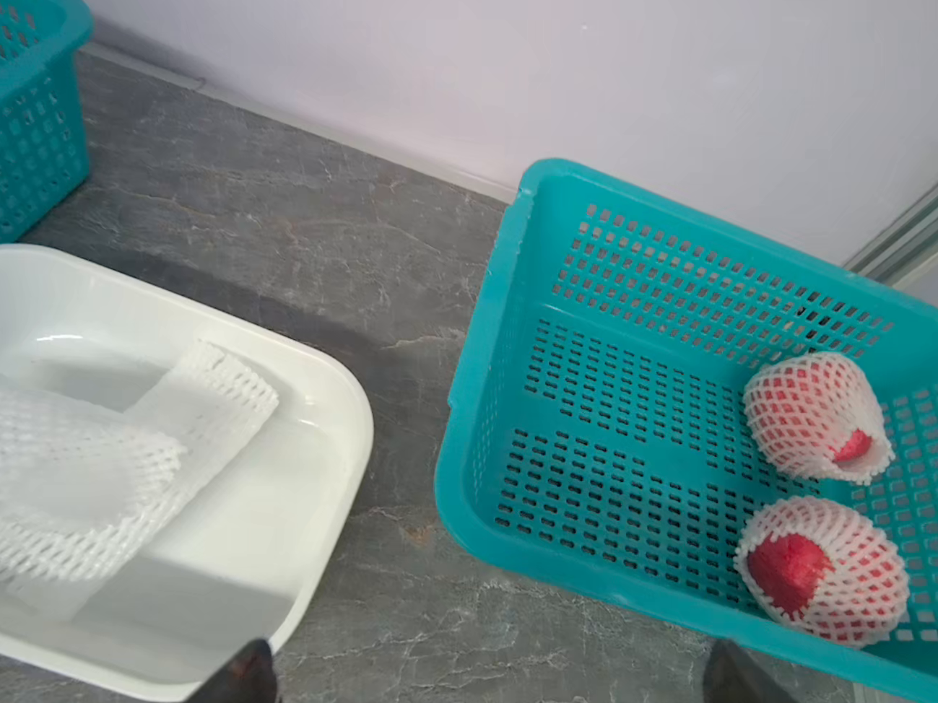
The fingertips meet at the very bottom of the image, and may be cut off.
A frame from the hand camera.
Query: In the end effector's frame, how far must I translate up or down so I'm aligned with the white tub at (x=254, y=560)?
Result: 114 mm down
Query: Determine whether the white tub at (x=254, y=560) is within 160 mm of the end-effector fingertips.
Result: no
